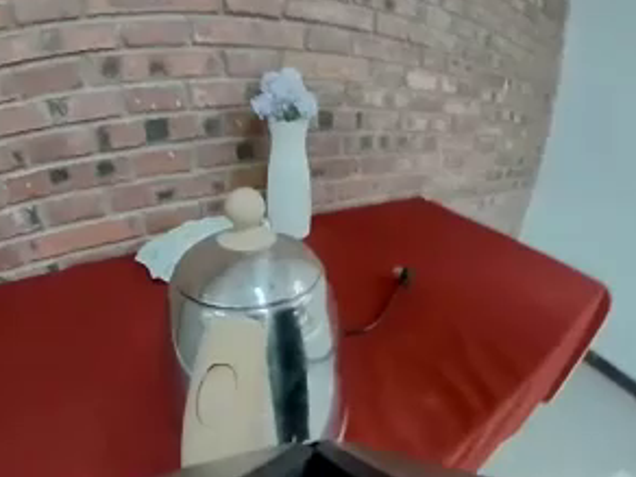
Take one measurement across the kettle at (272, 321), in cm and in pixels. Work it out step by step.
Physical size ≈ 10.3 cm
Opposite edges: (170, 330), (333, 317)
Apparent size = sqrt((333 - 170)^2 + (330 - 317)^2) = 164 px
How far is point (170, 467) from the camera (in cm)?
27.4
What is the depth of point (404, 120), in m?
0.84
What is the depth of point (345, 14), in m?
0.61
